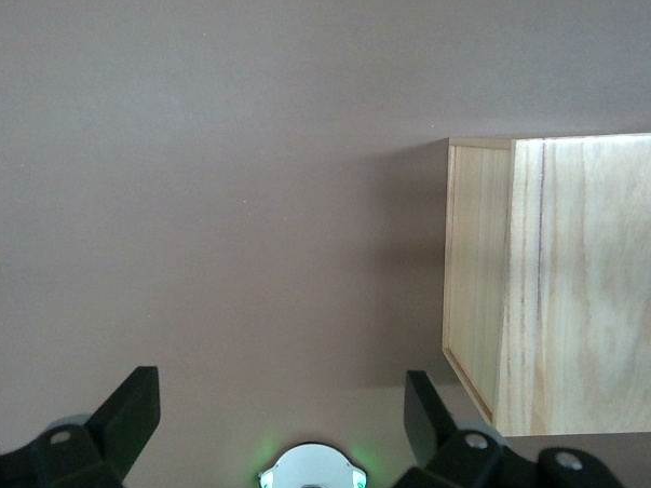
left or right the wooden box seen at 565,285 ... right
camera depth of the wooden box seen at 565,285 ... 17.4 in
